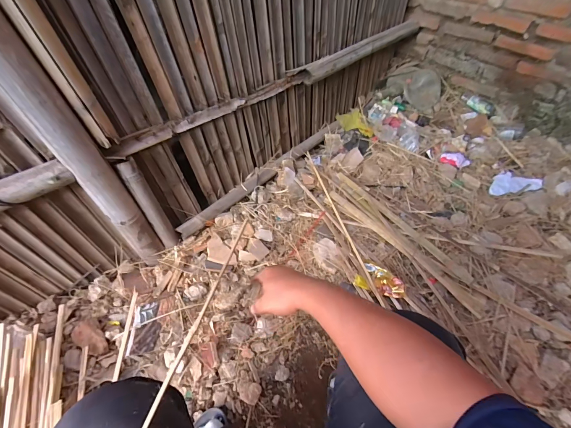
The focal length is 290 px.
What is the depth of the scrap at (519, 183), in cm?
107.5
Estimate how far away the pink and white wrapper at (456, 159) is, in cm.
114.9
